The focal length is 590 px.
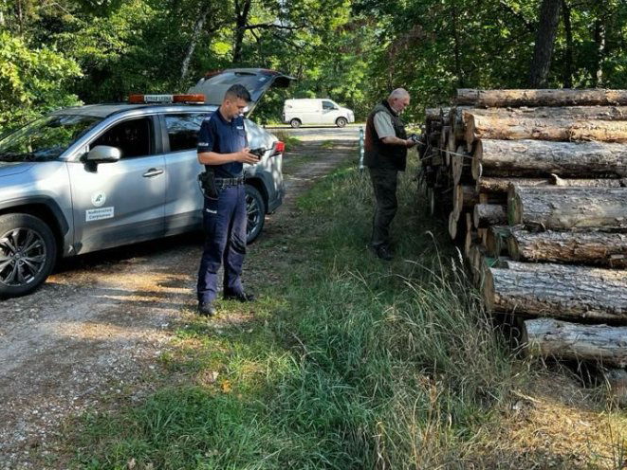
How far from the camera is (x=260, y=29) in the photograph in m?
21.0

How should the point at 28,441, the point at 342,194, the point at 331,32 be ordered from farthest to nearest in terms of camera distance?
the point at 331,32
the point at 342,194
the point at 28,441

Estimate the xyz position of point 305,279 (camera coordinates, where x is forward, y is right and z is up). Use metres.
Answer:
(5.90, -0.08, -0.44)

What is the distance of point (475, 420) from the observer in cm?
356

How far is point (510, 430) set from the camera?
11.4 ft

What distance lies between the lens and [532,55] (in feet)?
37.9

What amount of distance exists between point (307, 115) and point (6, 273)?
102ft

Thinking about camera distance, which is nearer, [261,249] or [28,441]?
[28,441]

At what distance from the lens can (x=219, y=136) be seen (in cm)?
479

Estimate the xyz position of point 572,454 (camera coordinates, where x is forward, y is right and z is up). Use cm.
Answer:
(330, 139, -119)

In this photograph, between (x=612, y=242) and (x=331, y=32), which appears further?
(x=331, y=32)

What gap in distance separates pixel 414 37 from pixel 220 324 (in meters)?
9.26

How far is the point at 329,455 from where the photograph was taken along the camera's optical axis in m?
3.20

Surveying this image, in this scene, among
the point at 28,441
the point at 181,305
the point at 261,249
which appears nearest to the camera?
the point at 28,441

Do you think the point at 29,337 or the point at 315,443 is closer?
the point at 315,443

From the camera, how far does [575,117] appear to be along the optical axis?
20.3 feet

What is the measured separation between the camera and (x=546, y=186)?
5.24 metres

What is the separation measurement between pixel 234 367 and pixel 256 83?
556 cm

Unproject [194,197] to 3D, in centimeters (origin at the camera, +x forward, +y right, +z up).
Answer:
(650, -133, 42)

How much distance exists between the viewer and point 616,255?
4.49 metres

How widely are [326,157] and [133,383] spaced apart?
14.0 m

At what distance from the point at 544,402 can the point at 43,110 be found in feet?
30.9

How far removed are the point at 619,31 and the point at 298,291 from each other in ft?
30.5
